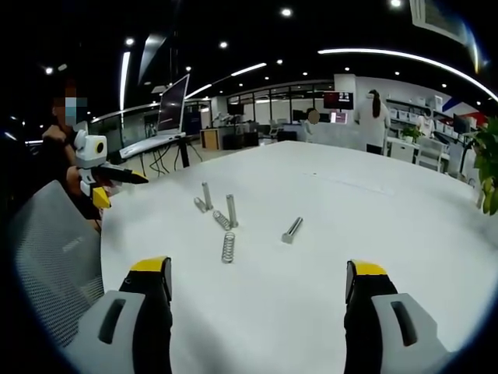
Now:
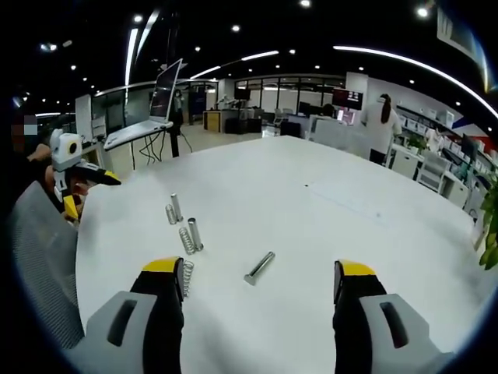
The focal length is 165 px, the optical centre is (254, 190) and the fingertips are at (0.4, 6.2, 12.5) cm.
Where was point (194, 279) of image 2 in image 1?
[235, 248]
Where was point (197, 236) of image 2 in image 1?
[233, 213]
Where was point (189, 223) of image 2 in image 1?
[227, 199]
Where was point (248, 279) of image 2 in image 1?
[286, 238]
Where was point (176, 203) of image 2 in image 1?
[207, 192]
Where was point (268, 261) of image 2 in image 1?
[299, 224]
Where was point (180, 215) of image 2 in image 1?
[211, 204]
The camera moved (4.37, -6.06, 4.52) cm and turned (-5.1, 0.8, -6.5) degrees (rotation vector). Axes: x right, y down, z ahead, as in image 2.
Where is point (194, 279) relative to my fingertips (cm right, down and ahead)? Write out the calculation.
Same point in image 1: (235, 248)
Lens distortion: too large to triangulate
Depth by eye ≈ 19.2 cm
Right of the camera ≈ -8.4 cm
Down from the camera ≈ 12.2 cm
From the fingertips = (right, down, depth) − fingertips = (-8.4, 12.2, 19.2) − (0.4, 6.2, 12.5) = (-8.8, 6.0, 6.7) cm
Between the fingers? no
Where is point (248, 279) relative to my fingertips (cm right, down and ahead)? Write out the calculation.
Same point in image 1: (286, 238)
Lens distortion: too large to triangulate
Depth by eye ≈ 19.4 cm
Right of the camera ≈ -0.8 cm
Down from the camera ≈ 11.6 cm
From the fingertips = (right, down, depth) − fingertips = (-0.8, 11.6, 19.4) − (0.4, 6.2, 12.5) = (-1.2, 5.4, 6.9) cm
Between the fingers? no
